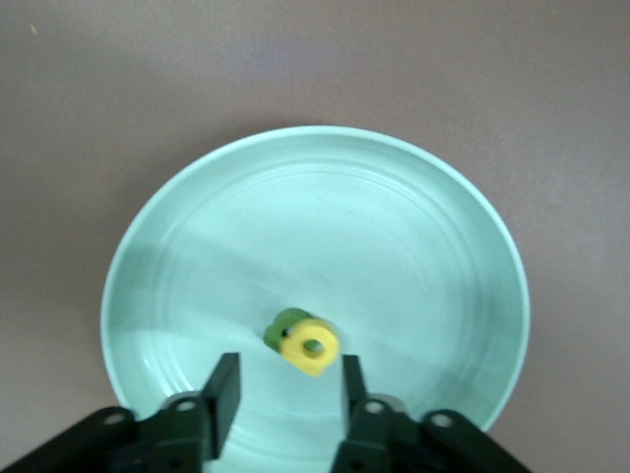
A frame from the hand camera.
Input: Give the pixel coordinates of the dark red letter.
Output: I can't tell, because I don't see any dark red letter.
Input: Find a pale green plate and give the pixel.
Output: column 394, row 246
